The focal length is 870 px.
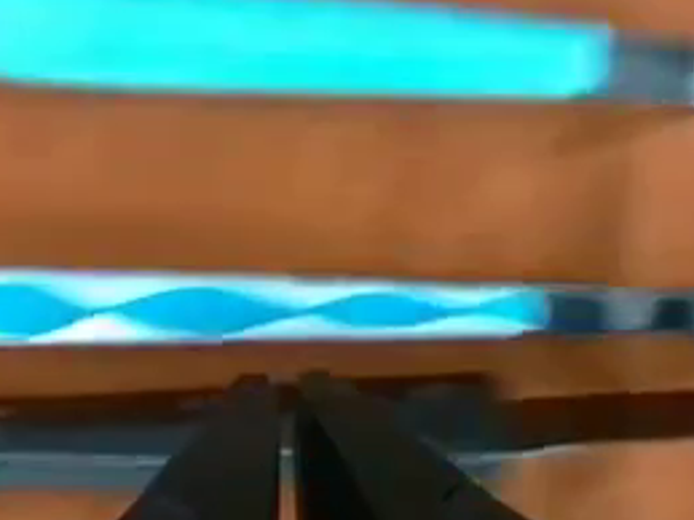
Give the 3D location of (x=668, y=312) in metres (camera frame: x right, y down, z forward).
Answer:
(0.046, 0.008, 0.139)

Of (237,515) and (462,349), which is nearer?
(237,515)

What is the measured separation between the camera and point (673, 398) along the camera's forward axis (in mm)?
139

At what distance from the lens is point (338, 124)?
0.144 m

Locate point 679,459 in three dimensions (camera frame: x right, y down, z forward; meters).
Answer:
(0.048, 0.029, 0.138)

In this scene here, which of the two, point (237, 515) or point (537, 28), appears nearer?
point (237, 515)

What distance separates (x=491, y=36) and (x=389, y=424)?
7.0cm

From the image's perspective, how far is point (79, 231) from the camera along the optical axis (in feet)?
0.501

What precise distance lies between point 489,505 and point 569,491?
0.241ft

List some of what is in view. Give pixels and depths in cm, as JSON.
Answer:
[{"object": "wavy teal handle", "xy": [204, 309], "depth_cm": 14.7}, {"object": "dark-handled knife", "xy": [100, 440], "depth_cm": 14.9}]

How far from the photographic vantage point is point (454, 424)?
139 mm

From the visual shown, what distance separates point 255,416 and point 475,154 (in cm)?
6.8

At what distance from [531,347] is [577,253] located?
16 millimetres

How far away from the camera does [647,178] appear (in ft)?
0.453

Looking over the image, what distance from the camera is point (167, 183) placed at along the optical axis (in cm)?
15.0

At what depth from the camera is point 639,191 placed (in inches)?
5.45

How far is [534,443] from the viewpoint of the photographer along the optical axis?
0.139 meters
